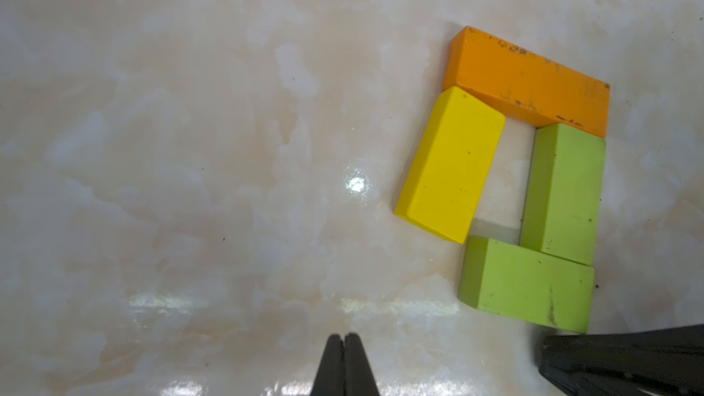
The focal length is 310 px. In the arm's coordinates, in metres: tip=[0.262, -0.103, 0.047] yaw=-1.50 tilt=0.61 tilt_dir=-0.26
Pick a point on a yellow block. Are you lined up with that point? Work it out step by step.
Yellow block: pixel (442, 190)
Where the gripper would land if lowered vertically: (326, 314)
Gap right in the image ~ 0.048 m
Gap up in the image ~ 0.050 m
Image right, in the arm's axes = (cos(yaw), sin(yaw)) = (cos(-1.50), sin(-1.50)) = (0.071, -0.997)
Image up, in the arm's axes = (-sin(yaw), cos(yaw)) = (0.997, 0.071)
Move = gap right * image right + gap up * image up = 0.048 * (0.071, -0.997) + 0.050 * (0.997, 0.071) = (0.053, -0.044) m
Goal = tip + move = (0.262, -0.103) + (0.053, -0.044) = (0.315, -0.147) m
Distance to move = sqrt(0.053**2 + (-0.044)**2) = 0.069 m
Lined up (within 0.02 m)? 0.069 >= 0.02, so no
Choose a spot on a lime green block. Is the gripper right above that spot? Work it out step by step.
Lime green block: pixel (518, 283)
Where the gripper would land if lowered vertically: (326, 314)
Gap right in the image ~ 0.084 m
Gap up in the image ~ 0.011 m
Image right, in the arm's axes = (cos(yaw), sin(yaw)) = (cos(-1.50), sin(-1.50)) = (0.071, -0.997)
Image up, in the arm's axes = (-sin(yaw), cos(yaw)) = (0.997, 0.071)
Move = gap right * image right + gap up * image up = 0.084 * (0.071, -0.997) + 0.011 * (0.997, 0.071) = (0.017, -0.083) m
Goal = tip + move = (0.262, -0.103) + (0.017, -0.083) = (0.279, -0.186) m
Distance to move = sqrt(0.017**2 + (-0.083)**2) = 0.085 m
Lined up (within 0.02 m)? 0.085 >= 0.02, so no
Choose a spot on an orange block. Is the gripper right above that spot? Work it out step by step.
Orange block: pixel (524, 85)
Where the gripper would land if lowered vertically: (326, 314)
Gap right in the image ~ 0.093 m
Gap up in the image ~ 0.097 m
Image right, in the arm's axes = (cos(yaw), sin(yaw)) = (cos(-1.50), sin(-1.50)) = (0.071, -0.997)
Image up, in the arm's axes = (-sin(yaw), cos(yaw)) = (0.997, 0.071)
Move = gap right * image right + gap up * image up = 0.093 * (0.071, -0.997) + 0.097 * (0.997, 0.071) = (0.103, -0.086) m
Goal = tip + move = (0.262, -0.103) + (0.103, -0.086) = (0.365, -0.189) m
Distance to move = sqrt(0.103**2 + (-0.086)**2) = 0.134 m
Lined up (within 0.02 m)? 0.134 >= 0.02, so no
